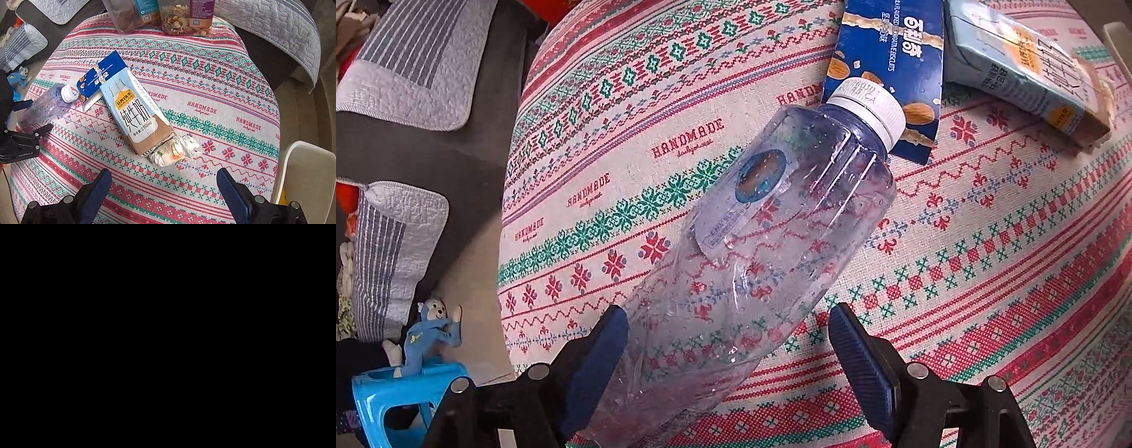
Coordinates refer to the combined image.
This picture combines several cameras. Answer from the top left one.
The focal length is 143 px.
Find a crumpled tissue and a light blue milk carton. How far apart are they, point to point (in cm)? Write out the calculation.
Crumpled tissue: at (174, 150), depth ≈ 15.0 cm
Light blue milk carton: at (135, 115), depth ≈ 16.4 cm
Gap across the image ≈ 5.9 cm
Depth gap = 16.4 - 15.0 = 1.4 cm
Straight-line distance = sqrt(gap across the image^2 + depth gap^2) = sqrt(5.9^2 + 1.4^2) = 6.1 cm
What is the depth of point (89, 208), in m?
0.072
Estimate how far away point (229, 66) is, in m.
0.186
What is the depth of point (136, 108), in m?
0.166
